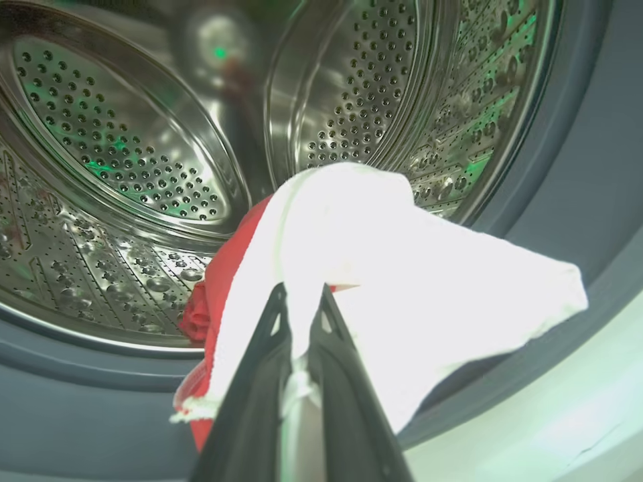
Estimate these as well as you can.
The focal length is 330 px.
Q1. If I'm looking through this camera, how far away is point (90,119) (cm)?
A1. 36

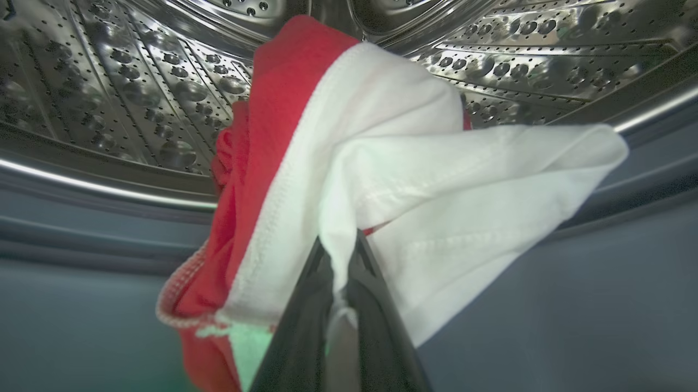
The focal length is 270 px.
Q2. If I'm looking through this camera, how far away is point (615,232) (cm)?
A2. 19

